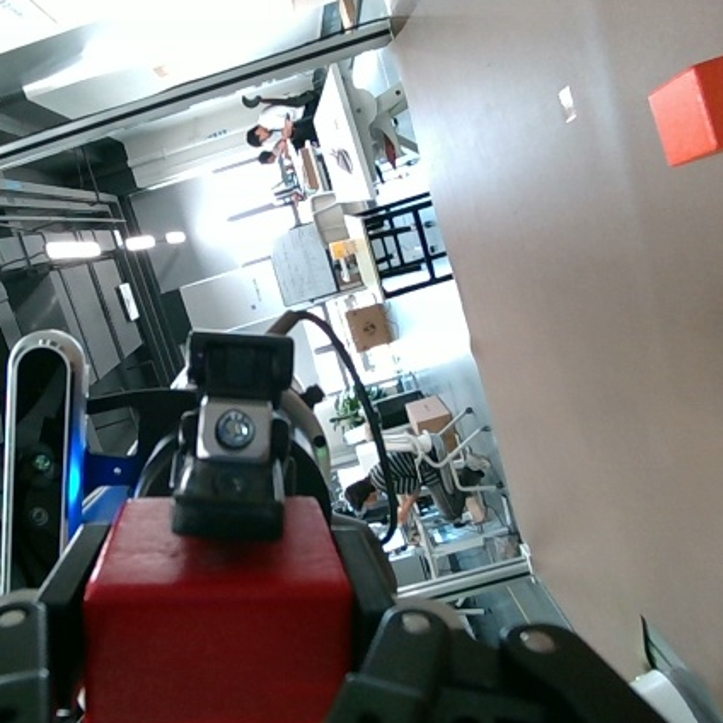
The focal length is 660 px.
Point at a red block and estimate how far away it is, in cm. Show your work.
Location: (208, 633)
Edges: (86, 613), (350, 613)
Size in the image = 350 − 86 = 264 px
Real size ≈ 4.8 cm
Distance from the camera = focal length × real size / size in the image = 660 × 4.8 / 264 = 12.0 cm
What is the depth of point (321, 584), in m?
0.122
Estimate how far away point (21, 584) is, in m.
0.214
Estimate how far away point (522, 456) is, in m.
1.213
